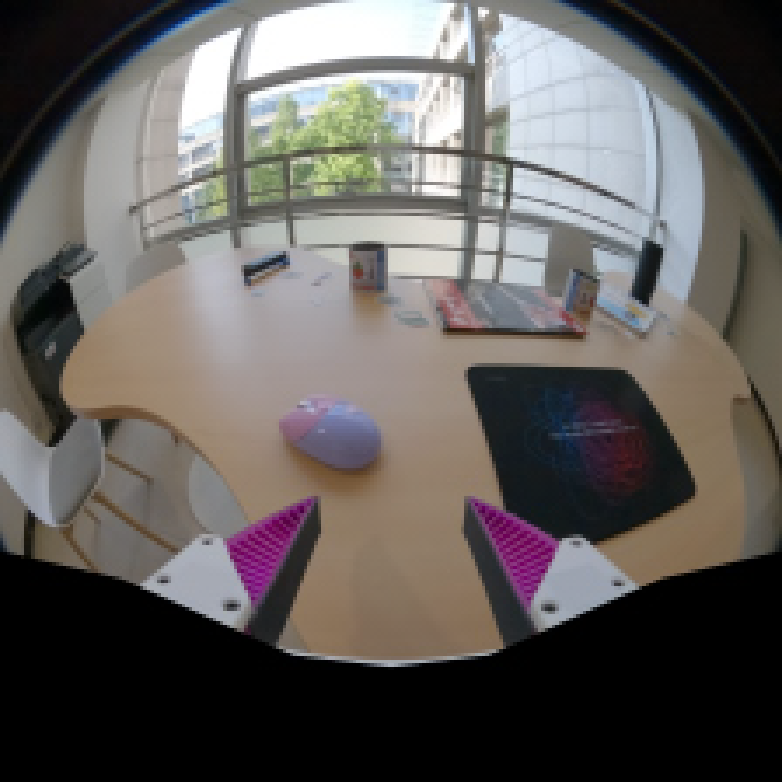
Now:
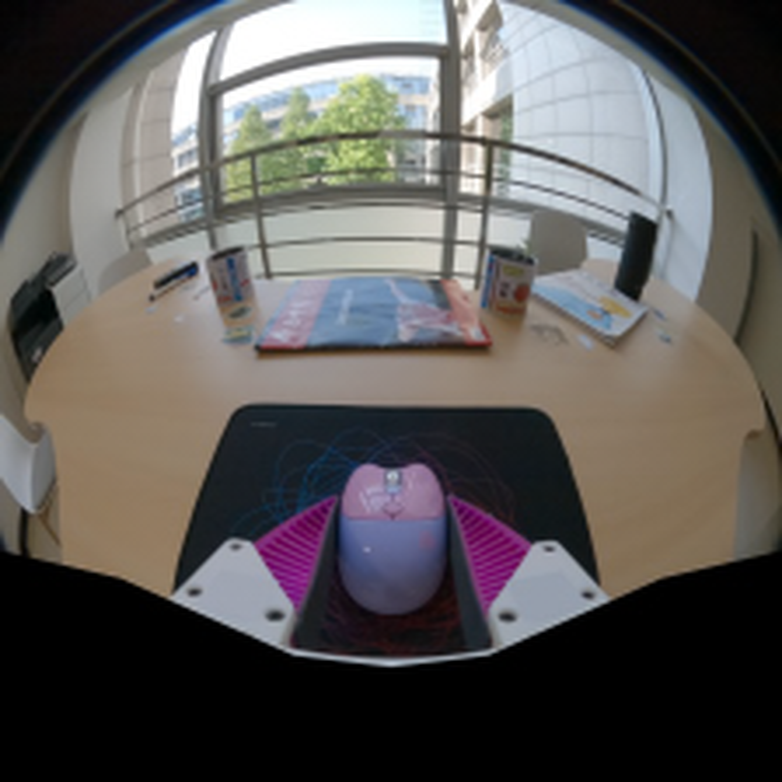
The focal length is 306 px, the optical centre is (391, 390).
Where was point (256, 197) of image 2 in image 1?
[287, 200]
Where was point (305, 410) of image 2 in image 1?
[516, 368]
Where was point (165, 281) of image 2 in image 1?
[258, 267]
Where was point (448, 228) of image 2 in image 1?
[470, 238]
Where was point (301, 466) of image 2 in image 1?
[539, 399]
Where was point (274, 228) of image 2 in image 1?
[305, 232]
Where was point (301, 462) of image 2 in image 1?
[537, 397]
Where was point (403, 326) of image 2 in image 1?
[533, 319]
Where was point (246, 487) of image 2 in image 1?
[514, 414]
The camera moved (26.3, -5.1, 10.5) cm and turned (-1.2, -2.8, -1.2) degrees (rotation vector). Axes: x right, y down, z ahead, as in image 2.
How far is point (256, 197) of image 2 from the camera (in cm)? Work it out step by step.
Match in image 1: (287, 200)
Lens distortion: too large to triangulate
Estimated depth ≈ 139.3 cm
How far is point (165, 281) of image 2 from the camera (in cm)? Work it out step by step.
Match in image 1: (258, 267)
Lens distortion: too large to triangulate
Estimated depth ≈ 54.0 cm
